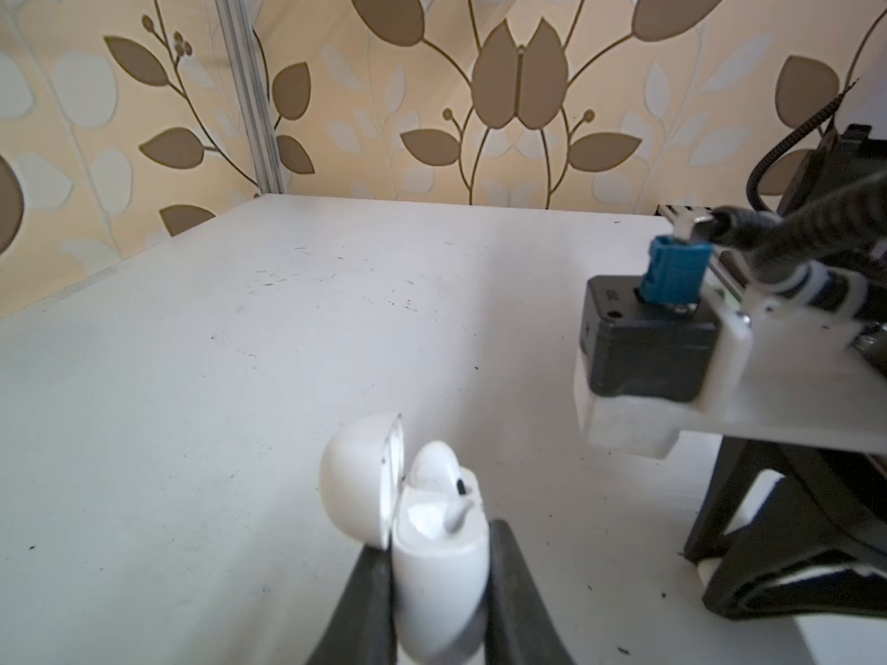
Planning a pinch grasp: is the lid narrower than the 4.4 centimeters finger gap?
Yes.

